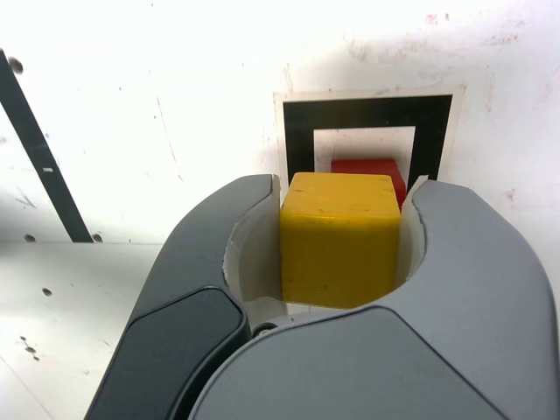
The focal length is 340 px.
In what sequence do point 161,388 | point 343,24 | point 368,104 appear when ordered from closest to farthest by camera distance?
point 161,388, point 343,24, point 368,104

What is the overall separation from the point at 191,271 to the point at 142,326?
1.6 cm

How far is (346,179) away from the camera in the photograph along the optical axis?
0.138 metres

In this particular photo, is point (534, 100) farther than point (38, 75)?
No

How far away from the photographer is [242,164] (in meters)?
0.232

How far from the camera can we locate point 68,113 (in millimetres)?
226

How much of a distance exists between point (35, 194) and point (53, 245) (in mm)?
51

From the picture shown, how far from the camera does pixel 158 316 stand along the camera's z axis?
2.75 inches

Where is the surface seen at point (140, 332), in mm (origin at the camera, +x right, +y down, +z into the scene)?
(-27, 24, 67)

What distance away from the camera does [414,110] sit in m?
0.200

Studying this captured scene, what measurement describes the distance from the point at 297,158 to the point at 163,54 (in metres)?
0.102

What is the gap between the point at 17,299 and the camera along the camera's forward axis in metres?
0.343

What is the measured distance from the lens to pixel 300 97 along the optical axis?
0.667 ft

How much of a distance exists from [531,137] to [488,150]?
0.076 feet

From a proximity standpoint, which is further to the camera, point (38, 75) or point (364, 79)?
point (38, 75)

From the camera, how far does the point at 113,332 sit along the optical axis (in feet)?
1.161

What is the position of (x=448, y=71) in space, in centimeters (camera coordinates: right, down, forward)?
(9.4, -7.7, 18.7)

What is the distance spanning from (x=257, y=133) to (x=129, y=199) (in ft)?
0.379

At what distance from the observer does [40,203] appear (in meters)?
0.271

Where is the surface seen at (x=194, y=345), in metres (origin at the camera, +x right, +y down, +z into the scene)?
(-0.015, 0.025, 0.064)

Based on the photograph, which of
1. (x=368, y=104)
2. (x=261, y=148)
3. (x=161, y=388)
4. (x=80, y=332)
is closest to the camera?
(x=161, y=388)

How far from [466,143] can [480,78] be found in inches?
1.49

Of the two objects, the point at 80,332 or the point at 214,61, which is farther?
the point at 80,332
